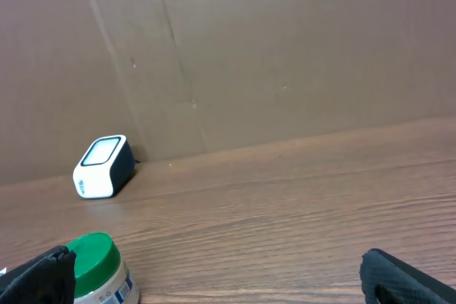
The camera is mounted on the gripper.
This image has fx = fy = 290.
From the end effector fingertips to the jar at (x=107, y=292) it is 234 millimeters.
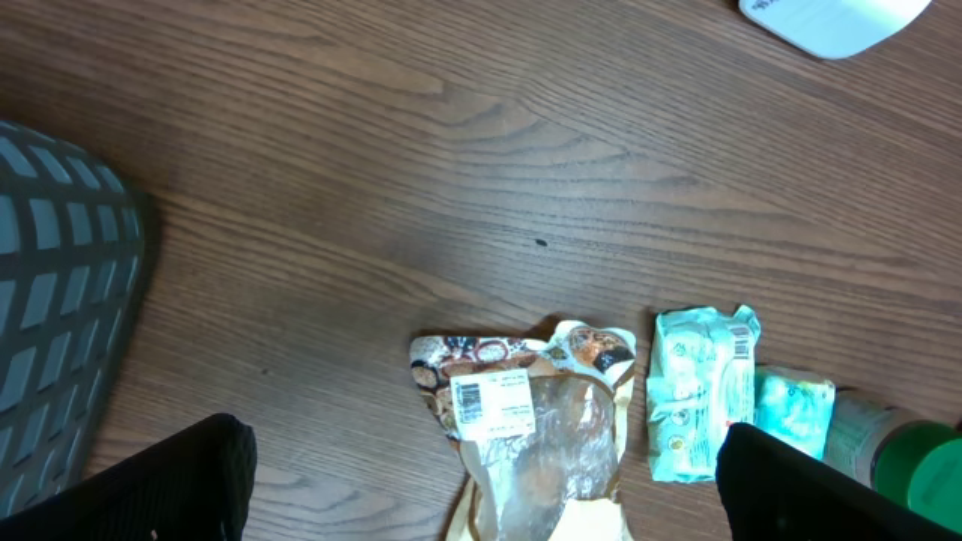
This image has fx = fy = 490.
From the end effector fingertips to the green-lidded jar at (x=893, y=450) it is 340 millimeters.
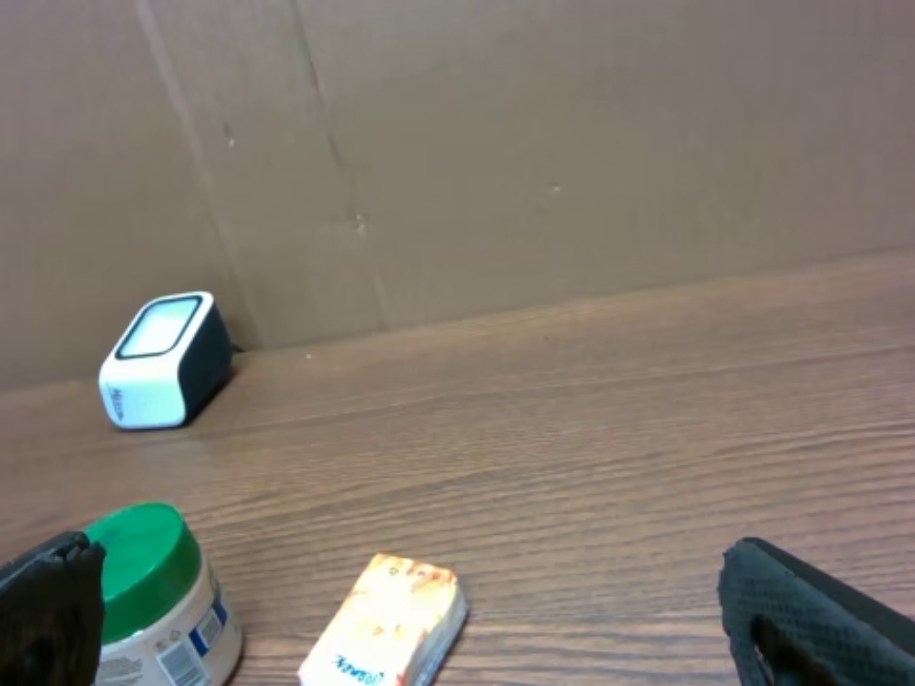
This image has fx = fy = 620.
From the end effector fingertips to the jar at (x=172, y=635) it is 234 millimeters.
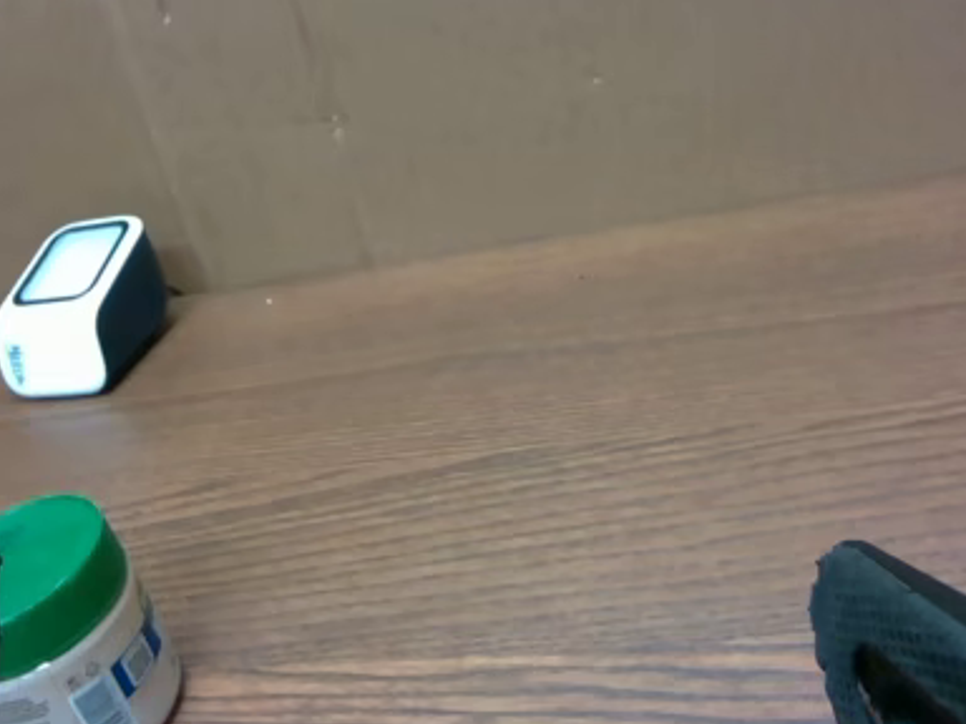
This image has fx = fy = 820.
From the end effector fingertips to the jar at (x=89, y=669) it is 236 millimeters.
